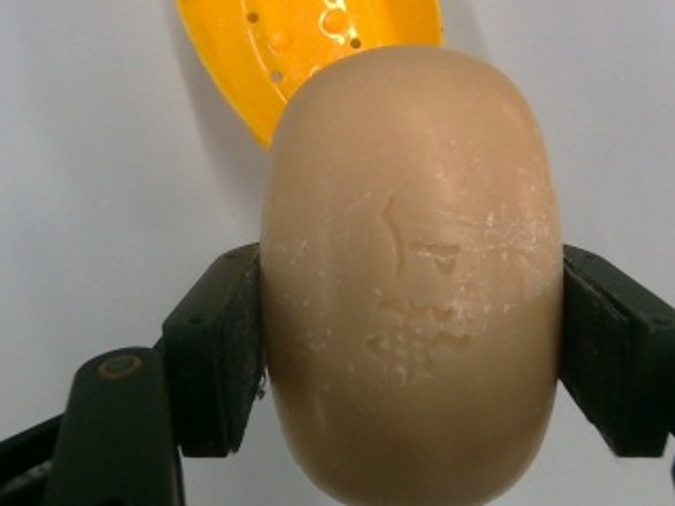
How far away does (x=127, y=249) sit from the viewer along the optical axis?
189 mm

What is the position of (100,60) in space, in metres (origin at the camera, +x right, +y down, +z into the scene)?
(-0.096, -0.079, 0.193)

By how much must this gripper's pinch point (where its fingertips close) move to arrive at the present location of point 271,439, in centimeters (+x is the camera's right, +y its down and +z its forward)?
(-4.3, 6.8, 7.3)

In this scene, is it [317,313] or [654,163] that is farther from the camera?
[654,163]

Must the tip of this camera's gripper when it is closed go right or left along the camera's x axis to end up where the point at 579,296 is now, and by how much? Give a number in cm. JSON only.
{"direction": "right", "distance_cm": 2.7}

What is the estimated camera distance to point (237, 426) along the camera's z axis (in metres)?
0.08

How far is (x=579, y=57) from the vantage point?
19.1 centimetres

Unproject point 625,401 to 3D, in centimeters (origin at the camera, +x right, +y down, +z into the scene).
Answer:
(4.5, 2.3, 6.8)

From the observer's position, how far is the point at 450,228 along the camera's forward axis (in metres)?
0.07

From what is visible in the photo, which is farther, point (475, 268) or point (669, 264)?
point (669, 264)

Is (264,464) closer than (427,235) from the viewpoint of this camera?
No

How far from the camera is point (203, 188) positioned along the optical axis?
190mm

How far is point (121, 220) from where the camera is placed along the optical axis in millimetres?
190

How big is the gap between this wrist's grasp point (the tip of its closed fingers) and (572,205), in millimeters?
116

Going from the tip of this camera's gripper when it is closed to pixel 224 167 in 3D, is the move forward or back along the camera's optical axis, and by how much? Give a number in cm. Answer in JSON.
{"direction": "forward", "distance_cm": 7.9}

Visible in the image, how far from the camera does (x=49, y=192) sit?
0.626ft

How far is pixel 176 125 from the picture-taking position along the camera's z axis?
0.19m

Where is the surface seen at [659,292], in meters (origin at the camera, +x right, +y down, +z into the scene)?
(0.137, 0.017, 0.185)

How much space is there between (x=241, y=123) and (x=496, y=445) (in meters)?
0.16

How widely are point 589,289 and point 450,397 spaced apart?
0.03m

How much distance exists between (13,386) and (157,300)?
2.52 inches

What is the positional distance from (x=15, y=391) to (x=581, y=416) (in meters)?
0.23

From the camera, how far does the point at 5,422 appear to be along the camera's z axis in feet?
0.61

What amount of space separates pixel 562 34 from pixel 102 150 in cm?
19.9
